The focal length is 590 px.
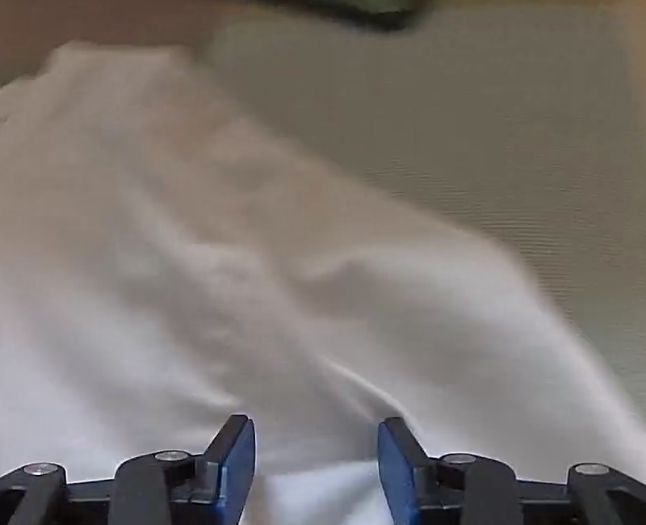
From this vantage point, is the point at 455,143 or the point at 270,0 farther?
the point at 270,0

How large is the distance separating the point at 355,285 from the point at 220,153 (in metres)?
0.08

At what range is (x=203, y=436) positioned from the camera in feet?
0.57

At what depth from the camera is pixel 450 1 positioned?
0.23m

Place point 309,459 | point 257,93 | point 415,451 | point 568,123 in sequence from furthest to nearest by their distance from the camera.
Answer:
point 257,93, point 568,123, point 309,459, point 415,451

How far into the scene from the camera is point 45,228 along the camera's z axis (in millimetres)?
222

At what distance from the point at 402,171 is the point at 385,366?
2.74 inches

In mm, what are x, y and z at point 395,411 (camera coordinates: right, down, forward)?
(20, 41, 164)

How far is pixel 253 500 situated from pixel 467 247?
0.10m

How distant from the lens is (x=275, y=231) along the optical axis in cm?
19.8

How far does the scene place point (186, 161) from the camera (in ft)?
0.71

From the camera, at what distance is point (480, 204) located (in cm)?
19.2

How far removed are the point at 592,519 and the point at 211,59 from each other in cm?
23.0

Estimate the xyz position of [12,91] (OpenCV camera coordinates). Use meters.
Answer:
(-0.158, -0.089, 0.271)

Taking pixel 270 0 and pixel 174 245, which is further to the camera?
pixel 270 0

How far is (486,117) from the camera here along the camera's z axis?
207 mm

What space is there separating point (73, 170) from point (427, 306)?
0.15 meters

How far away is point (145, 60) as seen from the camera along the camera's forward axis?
25.7 centimetres

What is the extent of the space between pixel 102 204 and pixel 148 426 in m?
0.09

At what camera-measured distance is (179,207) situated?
0.21m

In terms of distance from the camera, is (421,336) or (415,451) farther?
(421,336)

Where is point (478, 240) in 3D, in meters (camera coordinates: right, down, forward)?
(0.048, -0.007, 0.183)

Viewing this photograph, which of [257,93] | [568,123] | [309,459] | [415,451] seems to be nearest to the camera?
[415,451]
